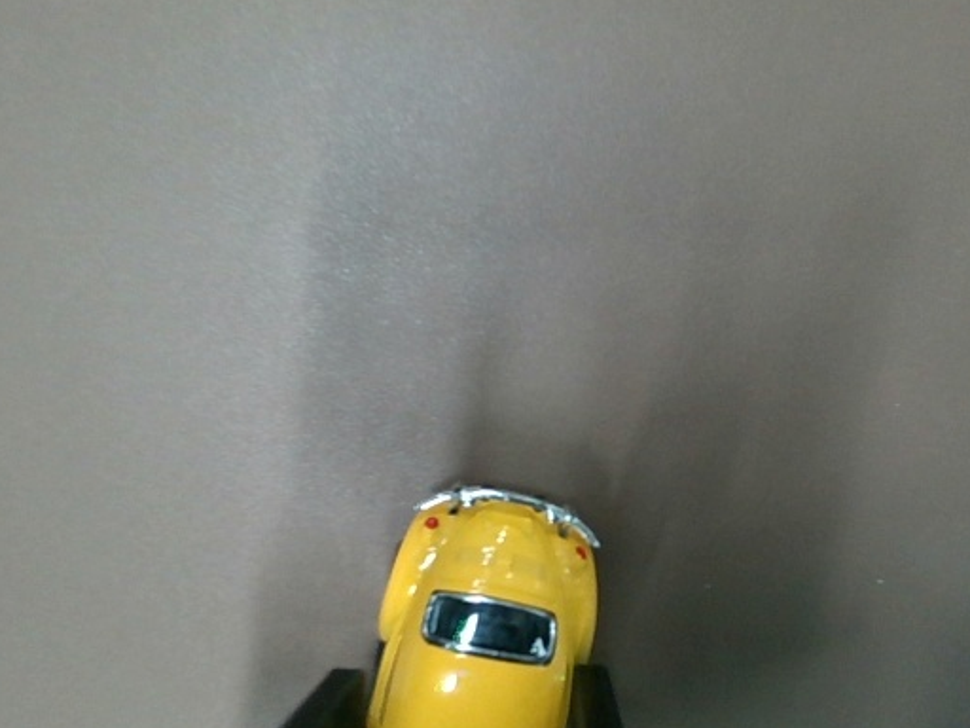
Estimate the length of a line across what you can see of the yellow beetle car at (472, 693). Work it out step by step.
Physical span ≈ 3.9 cm
Edges: (377, 673), (568, 713)
Apparent span = √((568 − 377)² + (713 − 673)²) = 195 px
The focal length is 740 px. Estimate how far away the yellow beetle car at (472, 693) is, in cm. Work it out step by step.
Distance = focal length × physical span / apparent span = 740 × 3.9 / 195 = 14.8 cm
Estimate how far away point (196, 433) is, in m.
0.162
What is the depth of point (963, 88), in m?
0.161
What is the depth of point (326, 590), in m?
0.167
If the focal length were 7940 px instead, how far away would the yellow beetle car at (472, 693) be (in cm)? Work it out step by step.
Distance = focal length × physical span / apparent span = 7940 × 3.9 / 195 = 158.8 cm
